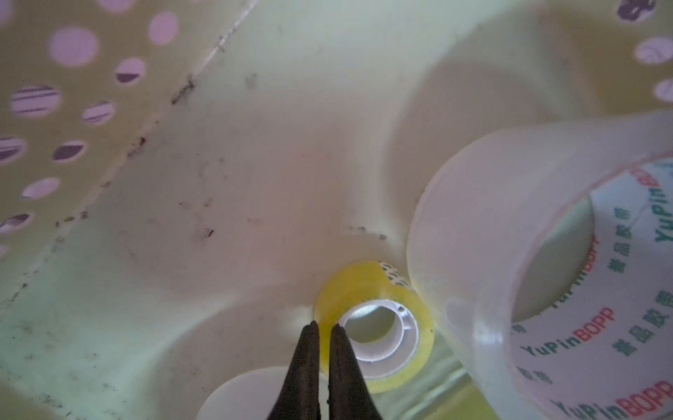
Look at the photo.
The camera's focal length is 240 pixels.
Can you tell me which is farther away, the surface at x=504, y=403 or the surface at x=577, y=206? Reply in plain English.
I think the surface at x=577, y=206.
Estimate the distance that separates the small yellow roll seen at x=349, y=284 and the surface at x=577, y=206. In meters, please. Reply in plain English.
I get 0.103 metres.
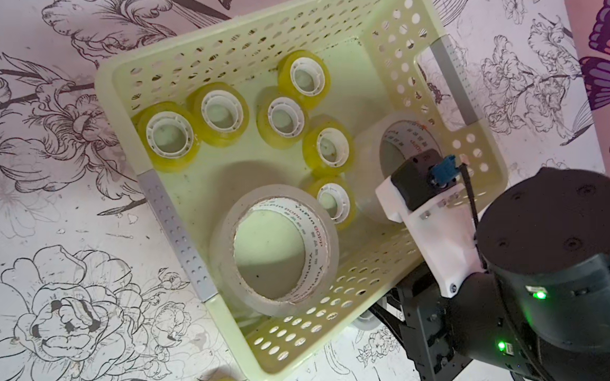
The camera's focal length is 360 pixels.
Can you tell me which is farther away, the surface at x=357, y=38 or the surface at x=327, y=318? Reply in plain English.
I think the surface at x=357, y=38.
Estimate the distance that separates the surface at x=465, y=47 and the storage box seen at x=240, y=34. In meters, please. Reply in plain English.
I get 0.344 metres.
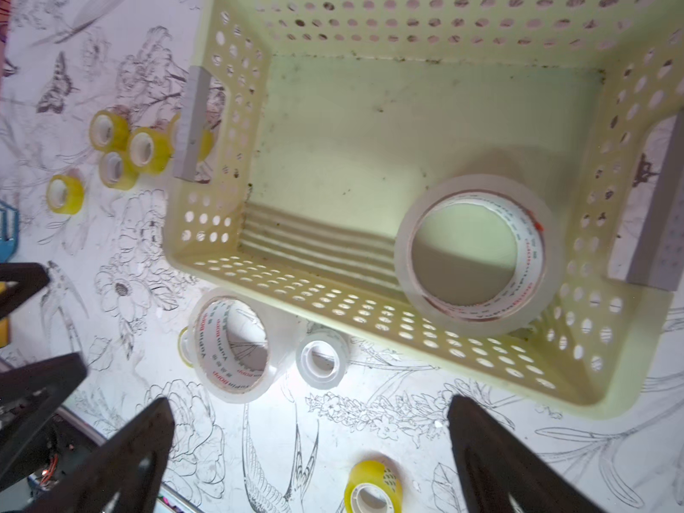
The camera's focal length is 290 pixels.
Can you tell me which is farther away, the surface at x=600, y=283 or the surface at x=33, y=479? Reply in plain English.
I think the surface at x=33, y=479.
Estimate the distance that separates the storage box seen at x=353, y=307 and the surface at x=306, y=466. In meters, please. Reply in plain English.
I get 0.176 metres.
